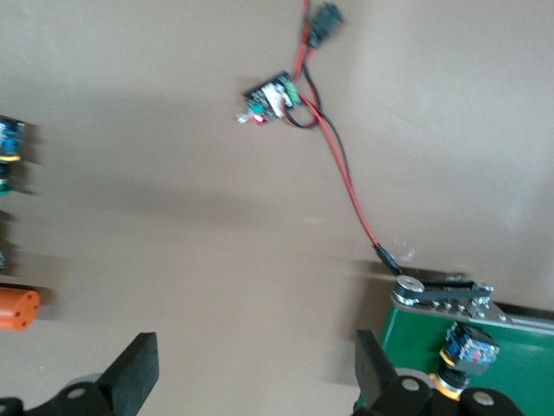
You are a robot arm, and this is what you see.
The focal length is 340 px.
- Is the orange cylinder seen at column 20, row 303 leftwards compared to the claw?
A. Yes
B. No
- A
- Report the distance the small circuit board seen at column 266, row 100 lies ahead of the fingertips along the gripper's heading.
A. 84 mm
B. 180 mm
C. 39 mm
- B
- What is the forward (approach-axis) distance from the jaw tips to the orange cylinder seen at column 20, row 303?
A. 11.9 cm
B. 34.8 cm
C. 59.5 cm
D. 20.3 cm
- D
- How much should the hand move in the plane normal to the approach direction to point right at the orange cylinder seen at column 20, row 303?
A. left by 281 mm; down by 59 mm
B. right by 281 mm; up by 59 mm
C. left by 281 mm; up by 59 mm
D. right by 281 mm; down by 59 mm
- A
